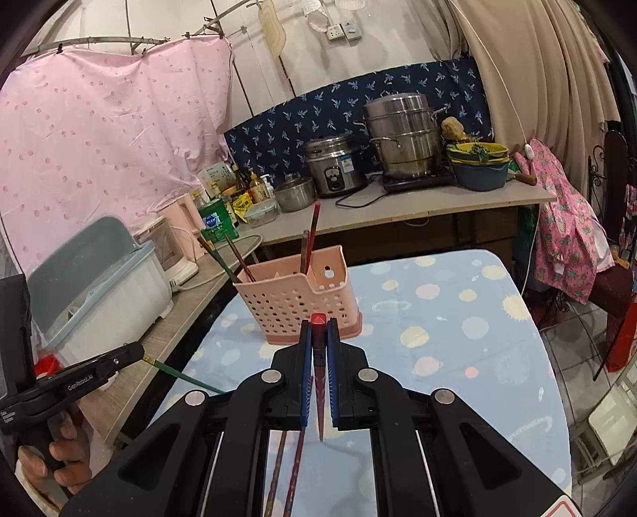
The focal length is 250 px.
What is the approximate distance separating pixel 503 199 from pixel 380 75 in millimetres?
815

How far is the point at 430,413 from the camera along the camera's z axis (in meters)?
0.060

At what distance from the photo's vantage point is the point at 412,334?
1.204 feet

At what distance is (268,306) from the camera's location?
40.4 cm

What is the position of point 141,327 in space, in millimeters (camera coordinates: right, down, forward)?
(-429, 144, 468)

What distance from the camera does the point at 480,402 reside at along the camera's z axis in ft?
0.747

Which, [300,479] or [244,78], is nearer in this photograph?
[300,479]

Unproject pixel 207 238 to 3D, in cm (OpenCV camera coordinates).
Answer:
(-46.1, -12.0, 93.2)

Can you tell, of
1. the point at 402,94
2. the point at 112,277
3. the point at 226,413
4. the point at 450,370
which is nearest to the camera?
the point at 226,413

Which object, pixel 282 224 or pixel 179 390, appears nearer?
pixel 179 390

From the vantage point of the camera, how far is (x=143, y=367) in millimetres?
397

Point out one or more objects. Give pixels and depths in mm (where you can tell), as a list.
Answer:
- rice cooker (335, 167): 961 mm
- steel pot (406, 139): 747 mm
- red chopstick (319, 378)
- brown chopstick (277, 469): 236 mm
- light blue planet-print cloth (458, 326): 344 mm

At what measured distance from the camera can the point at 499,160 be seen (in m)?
0.586

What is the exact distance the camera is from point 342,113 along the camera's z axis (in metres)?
1.049

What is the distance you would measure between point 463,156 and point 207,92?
1283 millimetres

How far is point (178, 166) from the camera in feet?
3.149

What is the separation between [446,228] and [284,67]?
120.2 cm

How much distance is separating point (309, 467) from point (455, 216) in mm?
841
